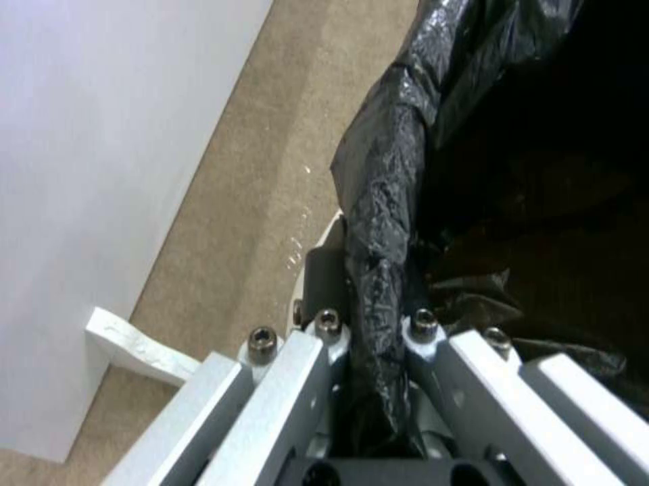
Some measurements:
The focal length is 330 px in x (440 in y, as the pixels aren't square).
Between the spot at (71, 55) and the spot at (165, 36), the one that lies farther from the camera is the spot at (165, 36).
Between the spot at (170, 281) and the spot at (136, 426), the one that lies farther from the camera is the spot at (170, 281).
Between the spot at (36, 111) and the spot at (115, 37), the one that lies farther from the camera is the spot at (115, 37).
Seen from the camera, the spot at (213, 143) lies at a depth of 0.644 m.
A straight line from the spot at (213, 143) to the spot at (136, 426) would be 0.391 m long.
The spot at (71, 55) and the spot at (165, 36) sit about 0.152 m from each other.
